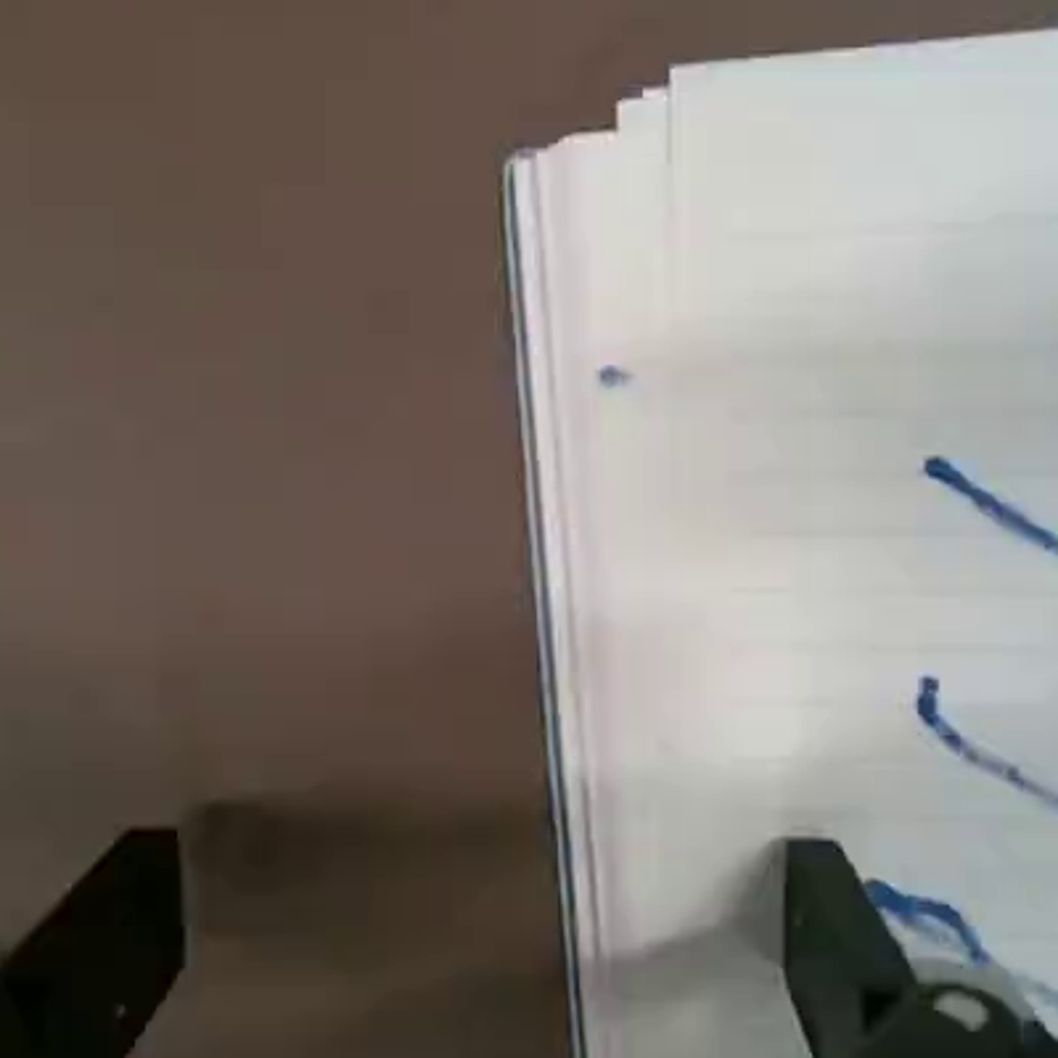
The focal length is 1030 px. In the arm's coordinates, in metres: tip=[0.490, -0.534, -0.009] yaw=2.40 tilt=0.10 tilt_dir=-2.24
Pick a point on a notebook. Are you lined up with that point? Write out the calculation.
Notebook: at (950, 368)
Going straight down, the gripper lands at: (487, 850)
Offset right in the picture ≈ 0.063 m
Offset up in the picture ≈ 0.071 m
Picture right, in the arm's axes = (cos(yaw), sin(yaw)) = (cos(2.40), sin(2.40)) = (-0.737, 0.675)
Picture up, in the arm's axes = (-sin(yaw), cos(yaw)) = (-0.675, -0.737)
Move = offset right * picture right + offset up * picture up = 0.063 * (-0.737, 0.675) + 0.071 * (-0.675, -0.737) = (-0.094, -0.010) m
Goal = tip + move = (0.490, -0.534) + (-0.094, -0.010) = (0.396, -0.544) m
Length of the move = sqrt((-0.094)^2 + (-0.010)^2) = 0.095 m
Lined up (within 0.02 m)? 0.095 >= 0.02, so no
